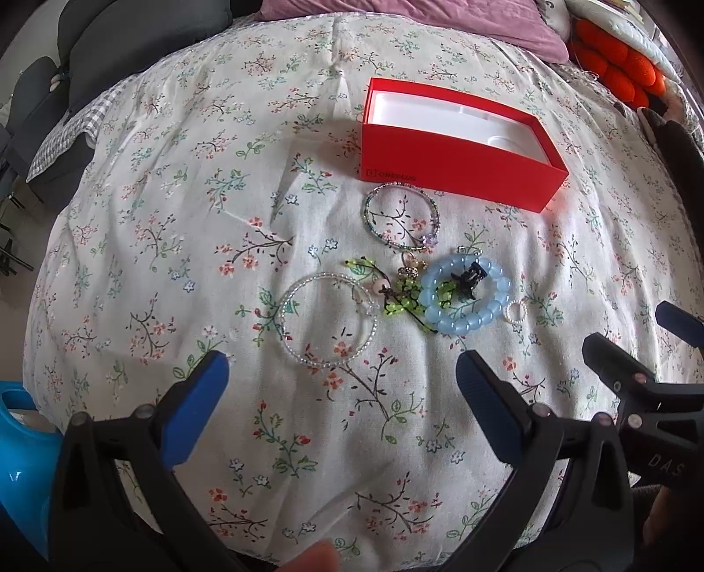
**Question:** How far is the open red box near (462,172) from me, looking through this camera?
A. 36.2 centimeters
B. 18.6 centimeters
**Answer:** B.

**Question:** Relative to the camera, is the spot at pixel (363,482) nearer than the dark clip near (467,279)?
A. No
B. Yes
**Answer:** B.

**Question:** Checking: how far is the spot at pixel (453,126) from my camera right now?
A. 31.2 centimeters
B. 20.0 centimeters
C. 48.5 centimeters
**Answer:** B.

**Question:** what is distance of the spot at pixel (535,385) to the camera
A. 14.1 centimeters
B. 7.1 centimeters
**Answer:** A.

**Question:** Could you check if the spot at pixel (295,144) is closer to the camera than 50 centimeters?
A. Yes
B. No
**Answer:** A.

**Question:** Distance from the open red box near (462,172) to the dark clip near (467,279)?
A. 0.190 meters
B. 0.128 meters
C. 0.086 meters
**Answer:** C.

